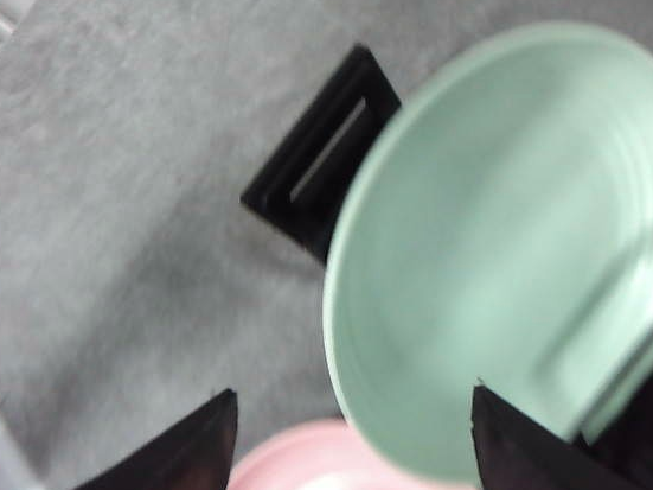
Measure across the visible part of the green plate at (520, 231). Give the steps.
Real span ≈ 19.4 cm
Edge pixels: (385, 454), (648, 52)
Span in pixels = √((648 - 385)² + (454 - 52)²) = 480 px
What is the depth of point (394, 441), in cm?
23.0
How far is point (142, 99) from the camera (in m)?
0.48
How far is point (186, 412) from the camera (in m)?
0.39
